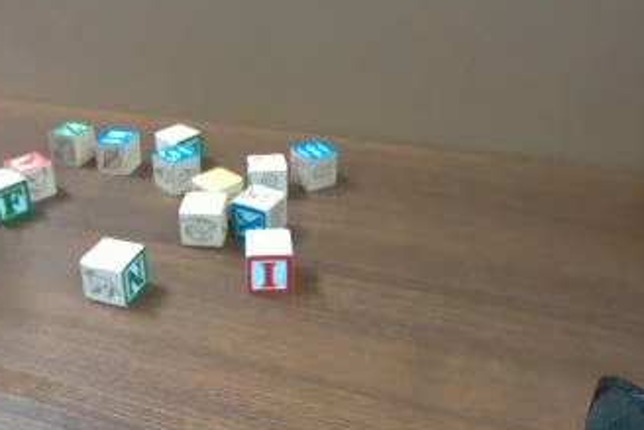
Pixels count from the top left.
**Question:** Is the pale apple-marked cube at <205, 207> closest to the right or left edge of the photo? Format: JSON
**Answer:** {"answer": "left"}

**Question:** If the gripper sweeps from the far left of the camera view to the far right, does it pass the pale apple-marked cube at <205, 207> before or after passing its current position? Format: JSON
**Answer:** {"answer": "before"}

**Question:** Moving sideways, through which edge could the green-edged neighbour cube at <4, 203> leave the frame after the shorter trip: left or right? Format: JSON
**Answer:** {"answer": "left"}

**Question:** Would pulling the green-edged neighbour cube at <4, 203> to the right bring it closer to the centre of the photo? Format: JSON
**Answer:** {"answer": "yes"}

